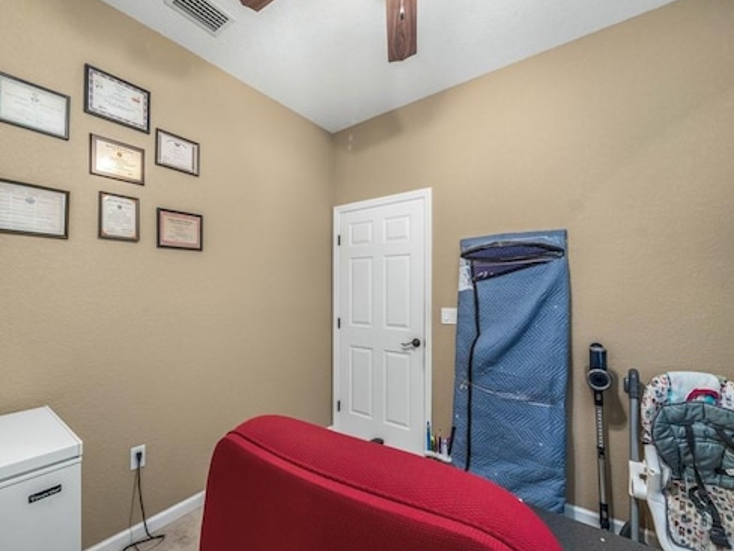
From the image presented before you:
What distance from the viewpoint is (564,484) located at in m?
2.05

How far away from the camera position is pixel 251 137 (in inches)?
97.0

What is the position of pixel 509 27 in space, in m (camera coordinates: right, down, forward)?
(0.79, -1.40, 2.09)

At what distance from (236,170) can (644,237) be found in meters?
2.48

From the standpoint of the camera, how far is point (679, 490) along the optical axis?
1.65 m

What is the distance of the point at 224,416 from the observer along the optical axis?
222cm

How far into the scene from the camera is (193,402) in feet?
6.70

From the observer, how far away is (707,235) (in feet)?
6.20

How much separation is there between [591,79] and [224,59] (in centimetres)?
223

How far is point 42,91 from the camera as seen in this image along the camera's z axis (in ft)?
4.86

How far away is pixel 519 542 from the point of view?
329 millimetres

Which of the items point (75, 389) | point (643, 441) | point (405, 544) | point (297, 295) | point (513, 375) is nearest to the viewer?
point (405, 544)

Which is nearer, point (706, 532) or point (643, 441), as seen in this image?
point (706, 532)

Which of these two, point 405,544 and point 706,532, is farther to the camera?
point 706,532

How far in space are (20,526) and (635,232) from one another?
2.98 meters

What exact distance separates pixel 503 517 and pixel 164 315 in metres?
2.05

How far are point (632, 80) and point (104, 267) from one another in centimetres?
301

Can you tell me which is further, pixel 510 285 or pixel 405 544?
pixel 510 285

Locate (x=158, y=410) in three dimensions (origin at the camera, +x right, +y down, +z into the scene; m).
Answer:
(-1.21, 0.78, 1.87)

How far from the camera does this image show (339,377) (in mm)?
3107

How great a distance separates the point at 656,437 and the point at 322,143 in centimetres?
295

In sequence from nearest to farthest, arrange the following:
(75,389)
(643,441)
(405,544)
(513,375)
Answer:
(405,544), (75,389), (643,441), (513,375)

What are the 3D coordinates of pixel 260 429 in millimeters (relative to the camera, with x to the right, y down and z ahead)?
(-171, 245, 532)
